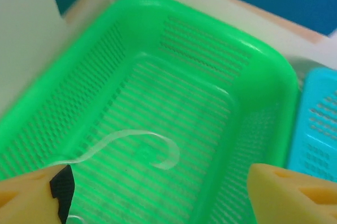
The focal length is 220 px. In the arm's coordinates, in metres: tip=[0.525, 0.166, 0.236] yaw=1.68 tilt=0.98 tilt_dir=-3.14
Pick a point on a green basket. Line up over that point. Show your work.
Green basket: pixel (258, 65)
Going straight down, the gripper lands at: (135, 204)
Offset right in the picture ~ 0.156 m
Offset up in the picture ~ 0.166 m
Picture right, in the arm's axes = (cos(yaw), sin(yaw)) = (cos(1.68), sin(1.68)) = (-0.109, 0.994)
Picture up, in the arm's axes = (-sin(yaw), cos(yaw)) = (-0.994, -0.109)
Move = offset right * picture right + offset up * picture up = 0.156 * (-0.109, 0.994) + 0.166 * (-0.994, -0.109) = (-0.182, 0.137) m
New position = tip + move = (0.525, 0.166) + (-0.182, 0.137) = (0.343, 0.303) m
Length of the move = sqrt((-0.182)**2 + 0.137**2) = 0.228 m
Lined up before the move (within 0.02 m)? 0.228 >= 0.02, so no
